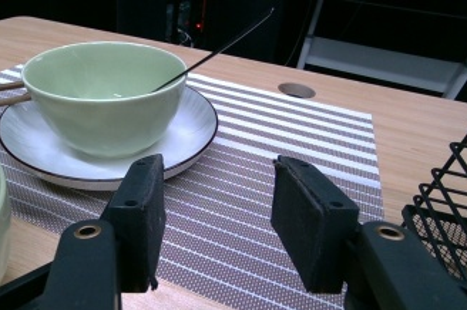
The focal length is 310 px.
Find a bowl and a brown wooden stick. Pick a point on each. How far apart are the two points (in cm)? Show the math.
Bowl: at (93, 81), depth: about 28.5 cm
Brown wooden stick: at (16, 101), depth: about 26.5 cm
Difference across the image: about 6.4 cm
Depth difference = 28.5 - 26.5 = 2.0 cm
Straight-line distance = sqrt(difference across the image^2 + depth difference^2) = sqrt(6.4^2 + 2.0^2) = 6.7 cm
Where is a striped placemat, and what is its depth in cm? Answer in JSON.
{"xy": [225, 259], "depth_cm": 19.5}
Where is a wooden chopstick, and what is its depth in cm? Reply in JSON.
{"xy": [0, 88], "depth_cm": 27.9}
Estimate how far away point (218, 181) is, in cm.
25.4
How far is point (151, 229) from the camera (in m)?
0.078
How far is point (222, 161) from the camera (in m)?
0.276
